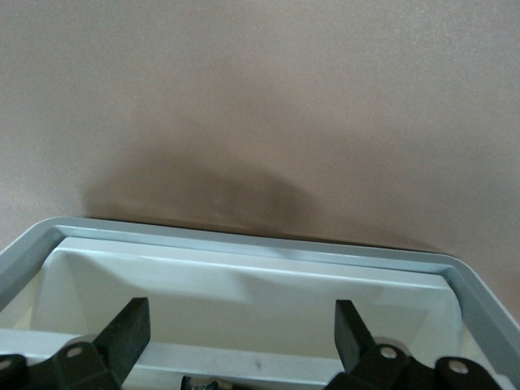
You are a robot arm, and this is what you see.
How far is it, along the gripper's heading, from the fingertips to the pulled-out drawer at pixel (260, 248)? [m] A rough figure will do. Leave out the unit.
0.04
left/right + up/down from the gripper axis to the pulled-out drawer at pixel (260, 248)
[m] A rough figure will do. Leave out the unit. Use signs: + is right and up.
(0.01, 0.03)
